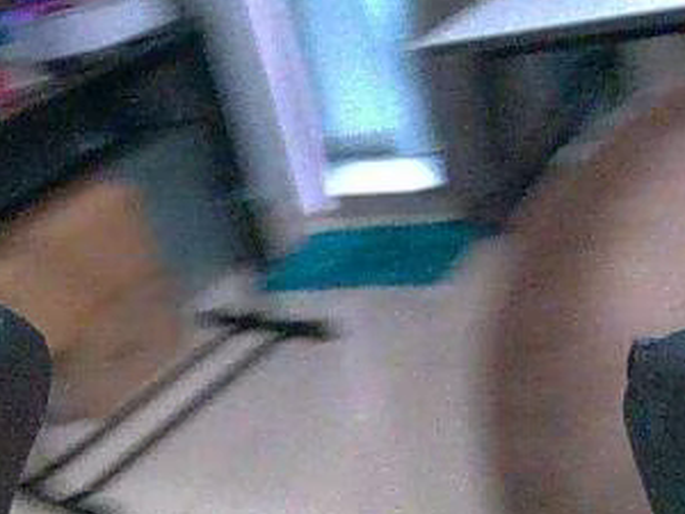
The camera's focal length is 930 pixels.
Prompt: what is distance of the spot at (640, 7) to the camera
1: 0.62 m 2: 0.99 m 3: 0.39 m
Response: 2

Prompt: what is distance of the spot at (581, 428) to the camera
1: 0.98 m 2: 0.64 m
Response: 2

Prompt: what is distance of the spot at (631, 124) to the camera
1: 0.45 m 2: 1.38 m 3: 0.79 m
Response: 3

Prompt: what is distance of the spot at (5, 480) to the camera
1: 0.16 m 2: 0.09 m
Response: 2

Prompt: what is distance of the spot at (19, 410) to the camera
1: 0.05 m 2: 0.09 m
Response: 2

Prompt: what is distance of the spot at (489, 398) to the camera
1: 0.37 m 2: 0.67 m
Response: 2

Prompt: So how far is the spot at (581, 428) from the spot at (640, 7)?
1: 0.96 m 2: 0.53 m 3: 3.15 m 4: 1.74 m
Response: 2

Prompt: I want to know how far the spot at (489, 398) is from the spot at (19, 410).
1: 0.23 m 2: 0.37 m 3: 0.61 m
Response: 3

